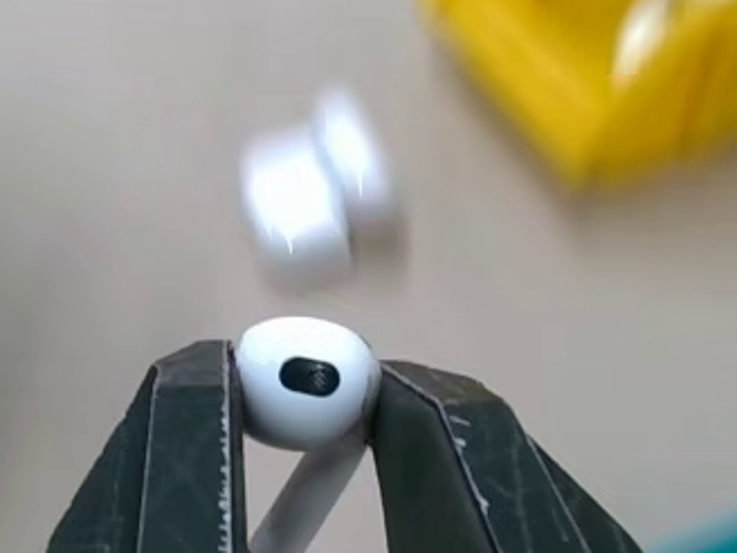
**Work out how far the point at x=403, y=495 is from the point at x=506, y=479. (Unit: inches) Reply in plain English.**
About 0.6 inches, straight-line.

**Is the point at x=403, y=495 at a shallower depth than the point at x=297, y=140?**
Yes

**What distance is the point at x=506, y=479 from the camera at? (Unit: inches) Reply in plain English.**
That's 2.8 inches.

**i need the depth for the point at x=639, y=129
(Unit: inches) Reply in plain English.**
11.2 inches from the camera.

**How far away from the viewer does the point at x=333, y=430 sit? (Unit: inches) Reply in plain English.**
The point at x=333, y=430 sits about 3.7 inches away.

**Distance of the point at x=317, y=273 from the lens? (Unit: inches) Reply in plain English.**
Estimated at 10.7 inches.

